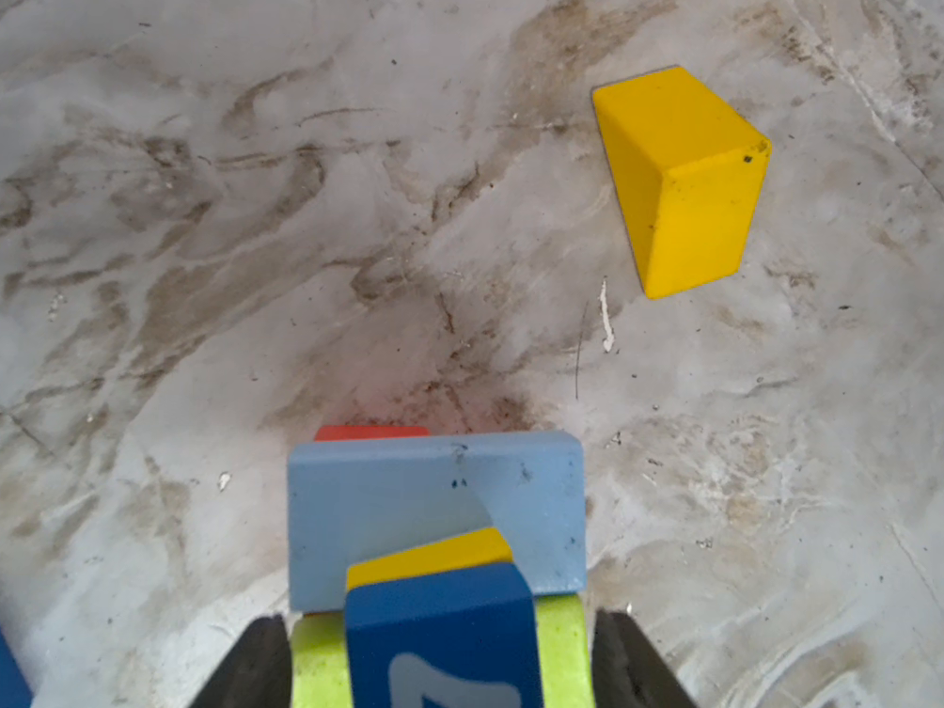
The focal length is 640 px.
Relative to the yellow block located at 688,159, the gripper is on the left.
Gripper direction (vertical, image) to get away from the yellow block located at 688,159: down.
